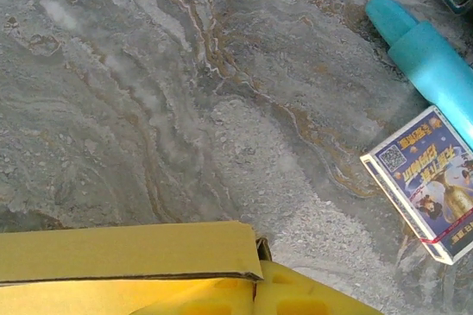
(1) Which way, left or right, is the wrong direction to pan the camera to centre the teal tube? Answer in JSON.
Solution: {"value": "left"}
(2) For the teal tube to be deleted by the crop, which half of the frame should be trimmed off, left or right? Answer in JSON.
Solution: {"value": "right"}
